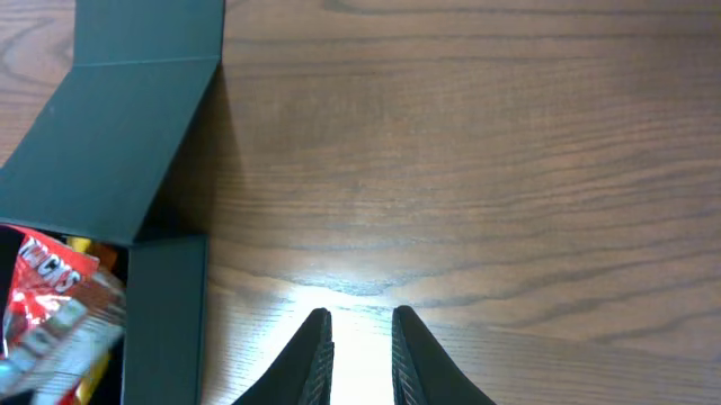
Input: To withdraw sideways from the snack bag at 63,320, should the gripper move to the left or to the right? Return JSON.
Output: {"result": "right"}
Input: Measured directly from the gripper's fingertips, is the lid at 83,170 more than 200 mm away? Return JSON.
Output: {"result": true}
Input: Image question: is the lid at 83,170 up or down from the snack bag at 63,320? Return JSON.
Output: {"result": "up"}
